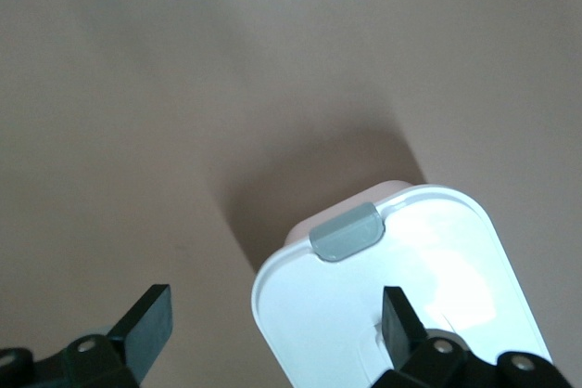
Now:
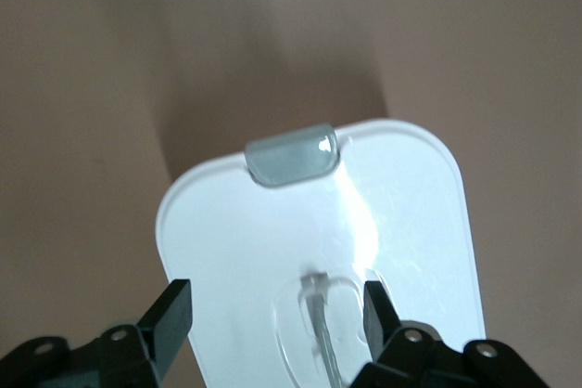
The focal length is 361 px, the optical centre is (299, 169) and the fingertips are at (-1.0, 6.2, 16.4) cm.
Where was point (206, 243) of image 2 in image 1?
[293, 315]
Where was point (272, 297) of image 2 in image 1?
[356, 345]
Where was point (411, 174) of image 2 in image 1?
[447, 226]
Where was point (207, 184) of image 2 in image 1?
[284, 269]
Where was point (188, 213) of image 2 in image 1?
[275, 295]
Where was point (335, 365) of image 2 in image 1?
out of view
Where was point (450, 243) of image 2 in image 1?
[494, 276]
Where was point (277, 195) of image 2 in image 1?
[342, 266]
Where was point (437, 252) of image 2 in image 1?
[485, 285]
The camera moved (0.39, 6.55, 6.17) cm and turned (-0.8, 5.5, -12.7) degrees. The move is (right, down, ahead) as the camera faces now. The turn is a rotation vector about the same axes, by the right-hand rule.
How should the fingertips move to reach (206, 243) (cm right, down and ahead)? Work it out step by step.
Same point in image 1: (293, 315)
Lens distortion: small
Without the rotation = (293, 315) rotated by (0.8, -5.5, 12.7) degrees = (227, 302)
Parallax in y = 302 - 243 = 59 px
Pixels from centre = 302 - 169 = 133 px
Depth = (focal length × move down - pixels from centre × move ahead) / parallax = (361 × 6.55 - 133 × 6.17) / 59 = (2364.55 - 820.61) / 59 = 1543.94 / 59 = 26.2 cm
Right of the camera = (x - centre x) × depth / focal length = (206 - 299) × 26.2 / 361 = -6.7 cm
Down from the camera = (y - centre y) × depth / focal length = (243 - 169) × 26.2 / 361 = 5.4 cm
Offset = (right, down, depth) - fingertips = (-6.7, 5.4, 26.2) - (-1.0, 6.2, 16.4) = (-5.7, -0.8, 9.8) cm
Between the fingers? no
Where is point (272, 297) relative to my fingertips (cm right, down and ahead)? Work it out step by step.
Same point in image 1: (356, 345)
Lens distortion: small
Without the rotation = (356, 345) rotated by (0.8, -5.5, 12.7) degrees = (282, 342)
Parallax in y = 342 - 297 = 45 px
Pixels from centre = 342 - 169 = 173 px
Depth = (focal length × move down - pixels from centre × move ahead) / parallax = (361 × 6.55 - 173 × 6.17) / 45 = (2364.55 - 1067.41) / 45 = 1297.14 / 45 = 28.8 cm
Right of the camera = (x - centre x) × depth / focal length = (272 - 299) × 28.8 / 361 = -2.2 cm
Down from the camera = (y - centre y) × depth / focal length = (297 - 169) × 28.8 / 361 = 10.2 cm
Offset = (right, down, depth) - fingertips = (-2.2, 10.2, 28.8) - (-1.0, 6.2, 16.4) = (-1.2, 4.0, 12.4) cm
Between the fingers? no
